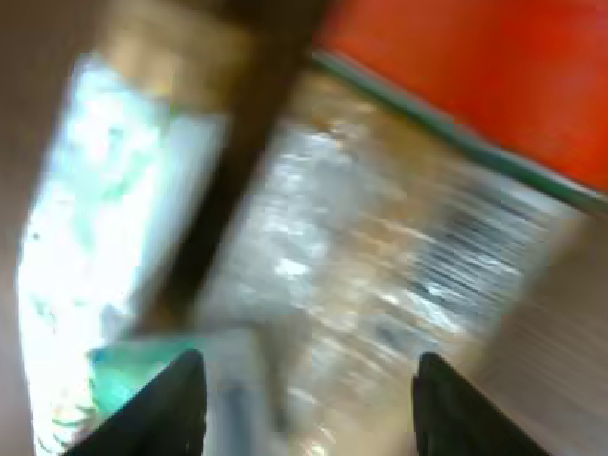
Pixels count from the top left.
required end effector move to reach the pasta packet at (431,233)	3 cm to the right, 1 cm up, 4 cm forward
